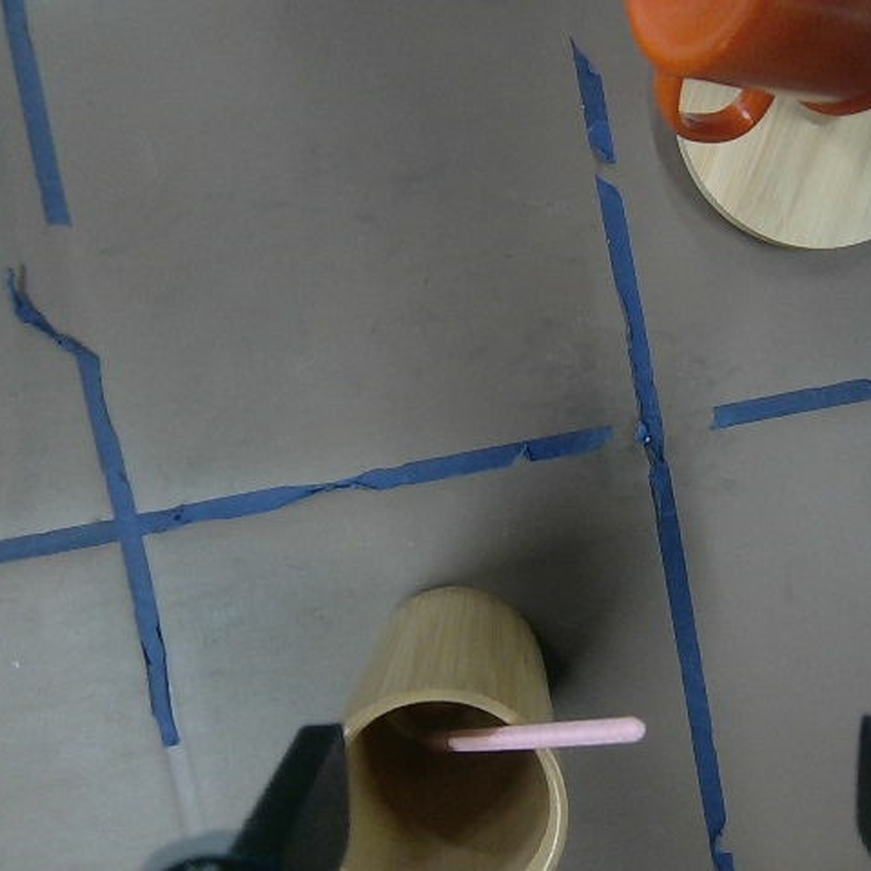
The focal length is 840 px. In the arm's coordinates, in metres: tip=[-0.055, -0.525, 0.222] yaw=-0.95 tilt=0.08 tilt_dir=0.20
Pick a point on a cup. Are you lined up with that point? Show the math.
Cup: pixel (841, 55)
Where the gripper would land: (548, 555)
Gap right in the image ≈ 0.077 m
Gap up in the image ≈ 0.160 m
Image right, in the arm's axes = (cos(yaw), sin(yaw)) = (cos(-0.95), sin(-0.95)) = (0.582, -0.813)
Image up, in the arm's axes = (-sin(yaw), cos(yaw)) = (0.813, 0.582)
Move = gap right * image right + gap up * image up = 0.077 * (0.582, -0.813) + 0.160 * (0.813, 0.582) = (0.175, 0.031) m
New position = tip + move = (-0.055, -0.525) + (0.175, 0.031) = (0.120, -0.494) m
Distance to move = sqrt(0.175^2 + 0.031^2) = 0.178 m
Lined up (within 0.02 m)? 0.178 >= 0.02, so no
